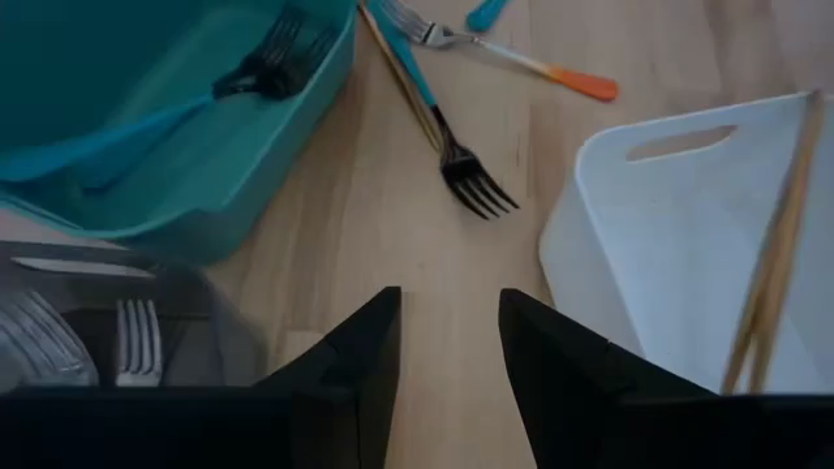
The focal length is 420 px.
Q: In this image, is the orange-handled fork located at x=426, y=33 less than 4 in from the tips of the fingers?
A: No.
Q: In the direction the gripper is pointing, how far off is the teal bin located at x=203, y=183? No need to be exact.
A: That'd be 0.15 m.
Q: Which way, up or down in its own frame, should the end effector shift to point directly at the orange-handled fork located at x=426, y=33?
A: You'd move up.
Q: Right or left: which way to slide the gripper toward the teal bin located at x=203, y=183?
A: My answer: left.
